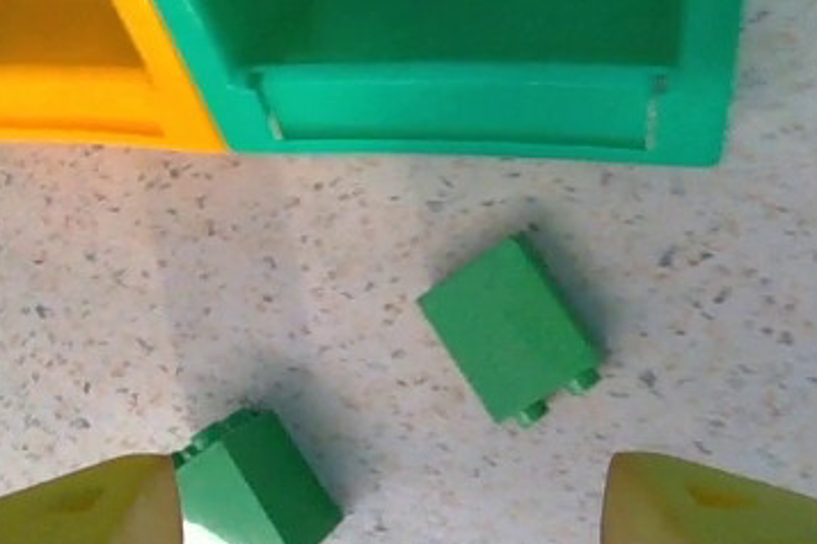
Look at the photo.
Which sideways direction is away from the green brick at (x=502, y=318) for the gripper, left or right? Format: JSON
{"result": "left"}
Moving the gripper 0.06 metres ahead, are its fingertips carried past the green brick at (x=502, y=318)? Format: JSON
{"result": false}
